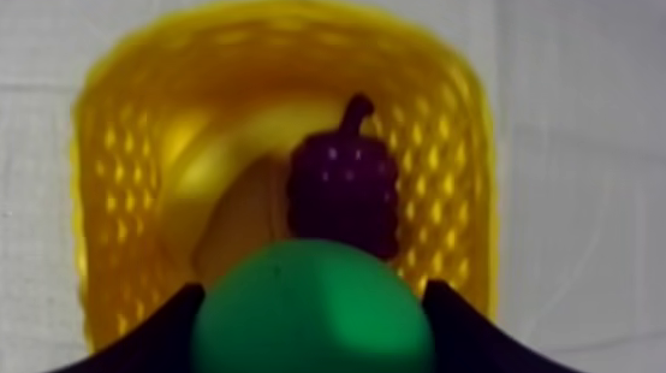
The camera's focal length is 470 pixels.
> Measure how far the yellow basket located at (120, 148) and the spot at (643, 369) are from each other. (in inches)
approx. 18.5 in
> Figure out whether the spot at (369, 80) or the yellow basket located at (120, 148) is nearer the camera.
the yellow basket located at (120, 148)
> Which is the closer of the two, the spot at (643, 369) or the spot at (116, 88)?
the spot at (116, 88)
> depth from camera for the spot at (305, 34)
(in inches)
approx. 8.1 in
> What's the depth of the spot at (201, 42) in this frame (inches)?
approx. 7.4 in
